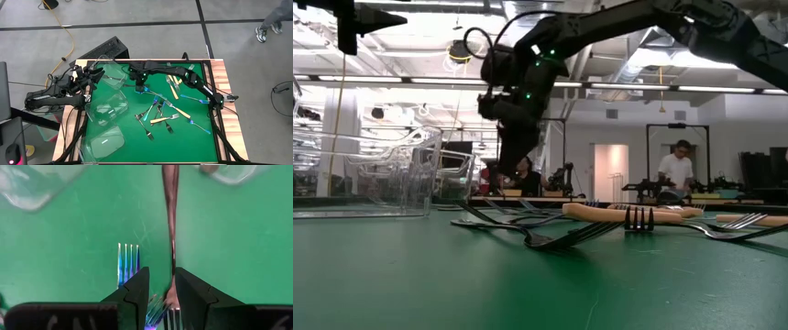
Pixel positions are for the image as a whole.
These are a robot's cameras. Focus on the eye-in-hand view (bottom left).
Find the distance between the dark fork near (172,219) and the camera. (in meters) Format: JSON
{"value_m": 0.180}
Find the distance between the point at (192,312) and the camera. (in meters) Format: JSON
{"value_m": 0.075}
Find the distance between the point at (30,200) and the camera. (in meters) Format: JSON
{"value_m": 0.184}
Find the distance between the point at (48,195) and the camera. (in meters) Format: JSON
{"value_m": 0.184}
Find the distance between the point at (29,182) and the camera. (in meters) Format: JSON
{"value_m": 0.183}
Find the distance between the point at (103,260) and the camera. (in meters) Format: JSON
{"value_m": 0.184}
